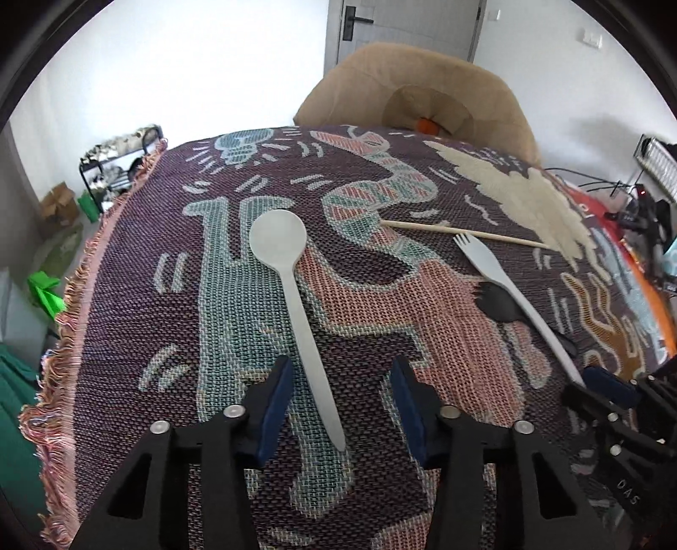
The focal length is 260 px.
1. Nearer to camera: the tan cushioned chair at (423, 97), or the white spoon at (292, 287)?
The white spoon
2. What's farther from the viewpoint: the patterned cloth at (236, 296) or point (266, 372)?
The patterned cloth at (236, 296)
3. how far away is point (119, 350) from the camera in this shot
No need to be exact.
Approximately 11 cm
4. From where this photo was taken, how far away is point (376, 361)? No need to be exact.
Approximately 13 cm
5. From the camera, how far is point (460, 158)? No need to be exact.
Approximately 29 cm
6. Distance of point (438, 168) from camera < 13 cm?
No
